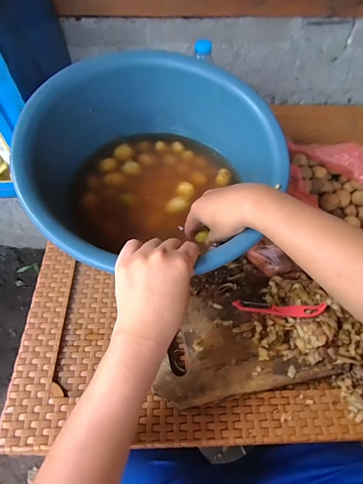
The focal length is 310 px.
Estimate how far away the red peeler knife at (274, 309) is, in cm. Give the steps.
Opposite edges: (232, 305), (327, 307)
Real span across the view ≈ 14.7 cm
Apparent span = sqrt((327 - 232)^2 + (307 - 305)^2) = 95 px
Distance = focal length * real span / apparent span = 310 * 14.7 / 95 = 48.0 cm
